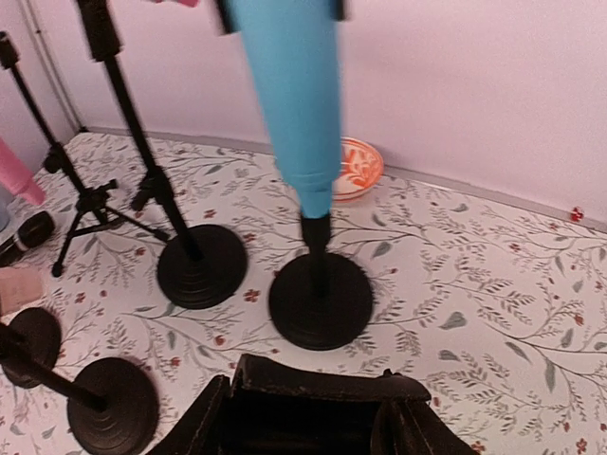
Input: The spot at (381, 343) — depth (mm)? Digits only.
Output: 296
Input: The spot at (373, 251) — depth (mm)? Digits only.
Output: 368
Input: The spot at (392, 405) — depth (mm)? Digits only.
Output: 74
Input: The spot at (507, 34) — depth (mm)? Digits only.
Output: 275
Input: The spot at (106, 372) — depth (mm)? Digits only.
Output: 268
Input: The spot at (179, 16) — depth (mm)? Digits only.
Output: 394
